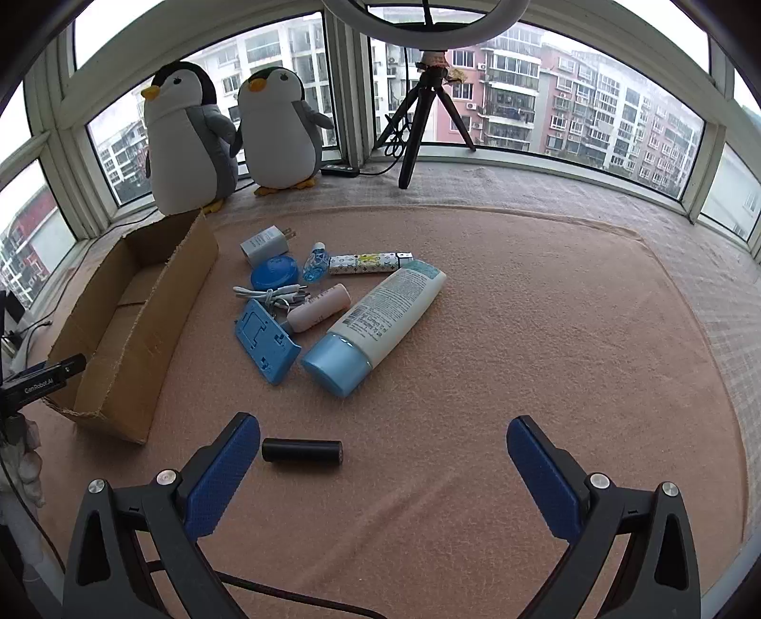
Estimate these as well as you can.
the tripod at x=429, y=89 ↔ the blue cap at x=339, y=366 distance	40.5 centimeters.
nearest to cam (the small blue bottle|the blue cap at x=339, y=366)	The blue cap.
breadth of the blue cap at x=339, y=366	3.9 centimeters.
